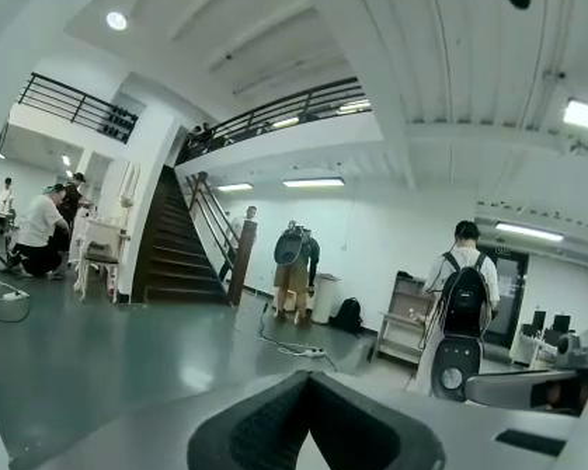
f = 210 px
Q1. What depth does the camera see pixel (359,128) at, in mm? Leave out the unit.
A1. 2395

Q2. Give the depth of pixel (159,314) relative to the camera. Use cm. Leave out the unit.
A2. 176.0

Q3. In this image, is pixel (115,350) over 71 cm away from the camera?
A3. Yes

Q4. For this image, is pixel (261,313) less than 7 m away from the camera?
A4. Yes

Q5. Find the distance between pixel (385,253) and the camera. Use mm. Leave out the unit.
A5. 3080

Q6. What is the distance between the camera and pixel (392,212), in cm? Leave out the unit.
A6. 321.9

